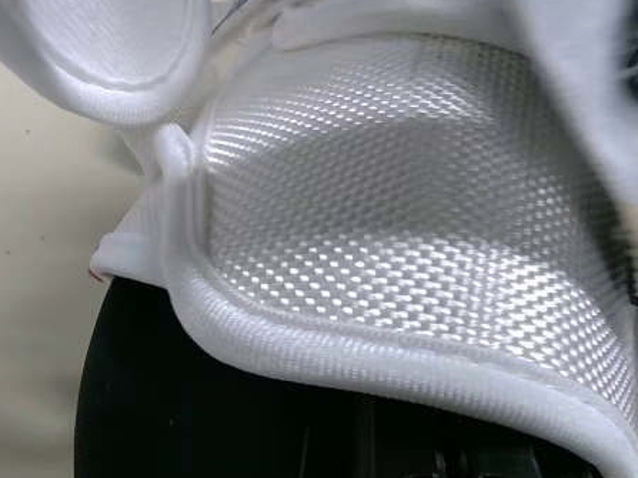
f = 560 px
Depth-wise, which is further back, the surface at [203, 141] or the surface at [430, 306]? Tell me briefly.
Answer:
My answer is the surface at [203, 141].
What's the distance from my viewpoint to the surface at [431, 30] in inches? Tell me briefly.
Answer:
3.1 inches or so.
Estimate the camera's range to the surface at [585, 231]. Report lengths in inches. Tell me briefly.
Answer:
2.6 inches or so.
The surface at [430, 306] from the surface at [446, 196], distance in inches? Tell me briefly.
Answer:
Straight line: 0.5 inches.
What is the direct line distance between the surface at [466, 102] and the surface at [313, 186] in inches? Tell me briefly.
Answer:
0.9 inches
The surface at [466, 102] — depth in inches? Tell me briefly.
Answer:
Estimated at 2.8 inches.
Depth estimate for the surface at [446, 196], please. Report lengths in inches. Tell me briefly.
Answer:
The camera is 2.6 inches from the surface at [446, 196].
